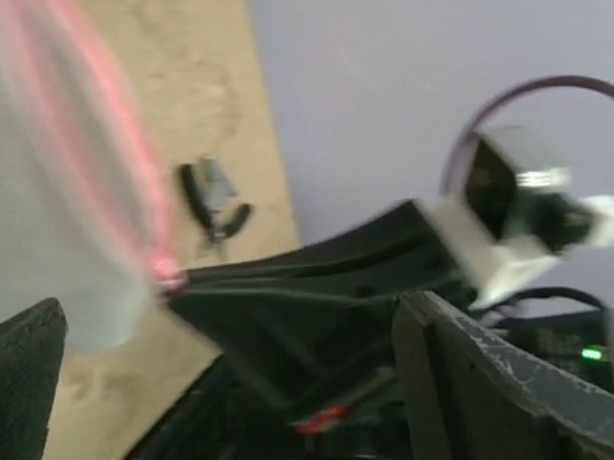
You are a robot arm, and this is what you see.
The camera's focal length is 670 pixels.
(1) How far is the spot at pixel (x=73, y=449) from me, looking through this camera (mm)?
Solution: 382 millimeters
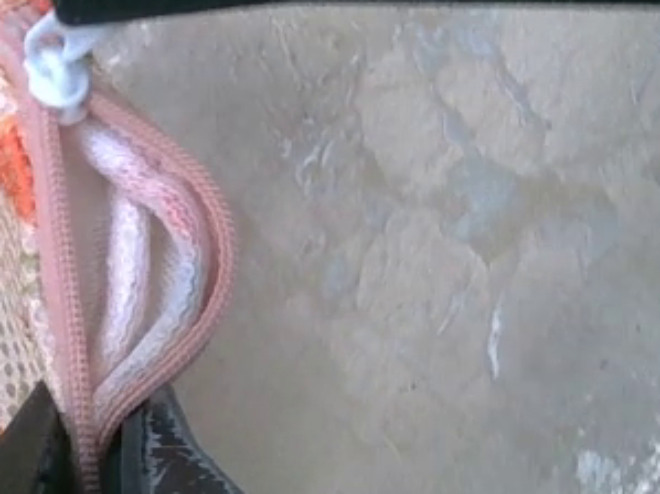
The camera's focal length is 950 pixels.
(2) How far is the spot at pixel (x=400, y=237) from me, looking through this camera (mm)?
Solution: 266 millimeters
